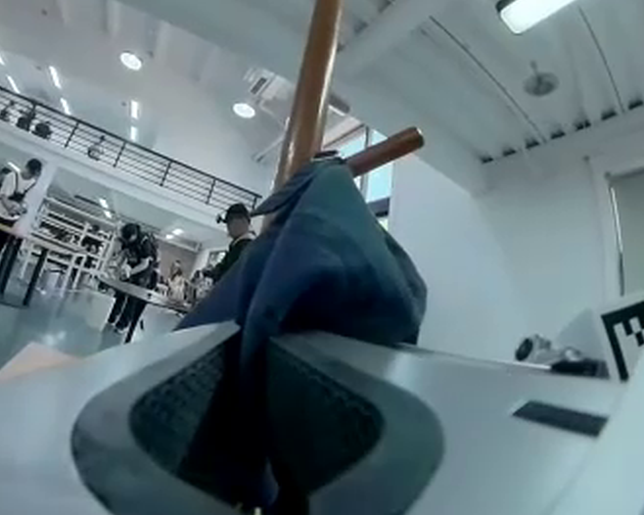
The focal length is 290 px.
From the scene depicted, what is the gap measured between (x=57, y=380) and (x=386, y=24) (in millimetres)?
1900

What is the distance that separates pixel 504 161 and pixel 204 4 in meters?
2.93

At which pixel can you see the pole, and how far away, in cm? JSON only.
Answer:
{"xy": [310, 63], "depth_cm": 22.8}

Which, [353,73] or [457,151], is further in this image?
[457,151]

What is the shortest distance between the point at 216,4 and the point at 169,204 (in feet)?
17.68

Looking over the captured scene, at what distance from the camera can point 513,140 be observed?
242.0 centimetres

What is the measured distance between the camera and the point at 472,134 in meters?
2.43

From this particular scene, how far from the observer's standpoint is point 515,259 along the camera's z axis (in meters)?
2.65

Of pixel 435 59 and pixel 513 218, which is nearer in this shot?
pixel 435 59

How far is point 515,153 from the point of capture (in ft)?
8.59

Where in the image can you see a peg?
(384, 145)

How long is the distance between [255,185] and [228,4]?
20.158 feet

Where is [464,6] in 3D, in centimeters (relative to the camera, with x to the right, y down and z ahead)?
(91.3, -132.4, 128.3)

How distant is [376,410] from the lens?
0.314 ft

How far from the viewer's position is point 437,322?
323.1cm

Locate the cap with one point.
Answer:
[318,261]

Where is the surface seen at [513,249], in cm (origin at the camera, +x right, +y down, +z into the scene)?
(175.4, 0.4, 265.7)

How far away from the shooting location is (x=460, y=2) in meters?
1.26

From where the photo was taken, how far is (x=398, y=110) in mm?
2119

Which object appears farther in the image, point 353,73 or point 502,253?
point 502,253
